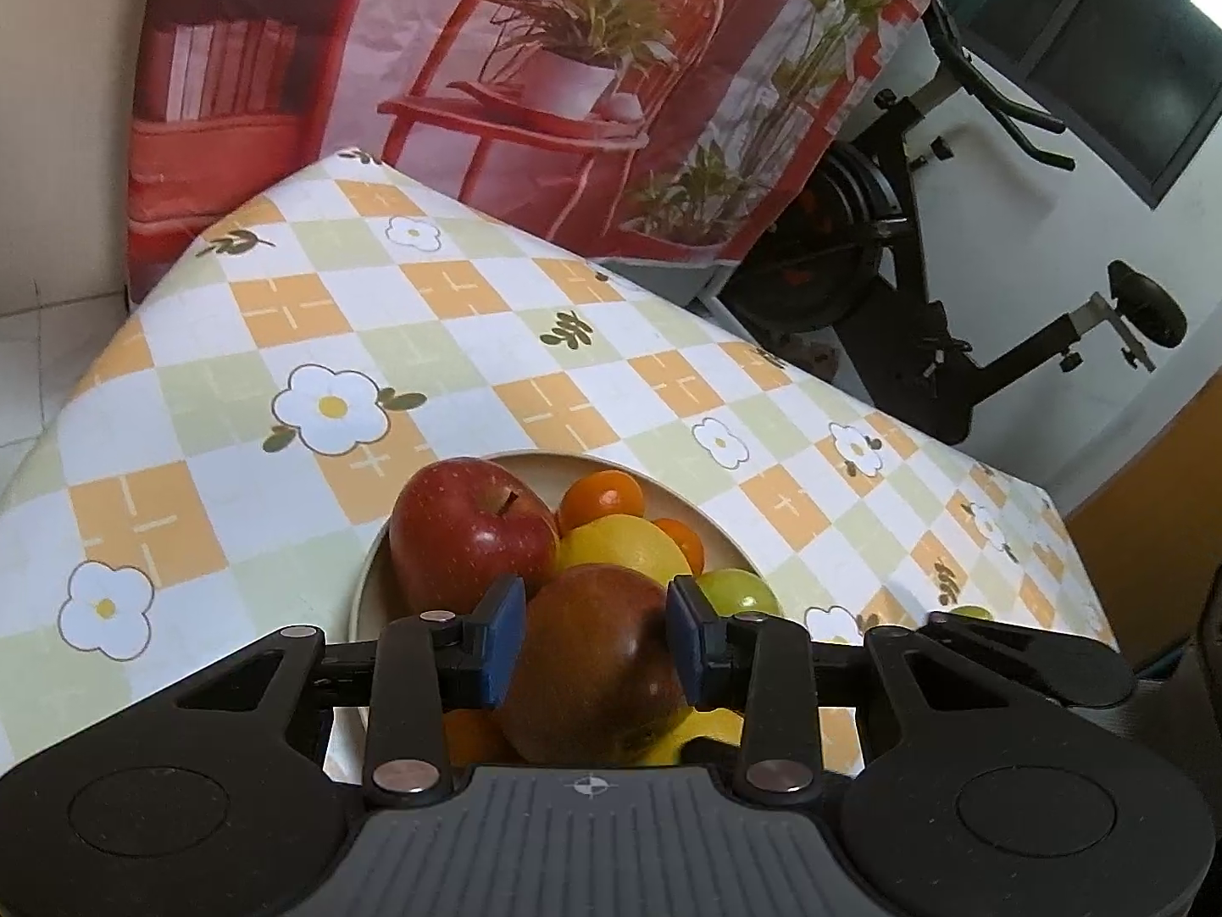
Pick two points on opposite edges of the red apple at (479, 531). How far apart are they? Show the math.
Actual span ≈ 5.6 cm
Edges: (389, 547), (553, 519)
Apparent span = √((553 - 389)² + (547 - 519)²) = 166 px
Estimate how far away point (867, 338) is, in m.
1.34
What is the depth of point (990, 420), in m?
1.39
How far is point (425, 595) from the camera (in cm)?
19.1
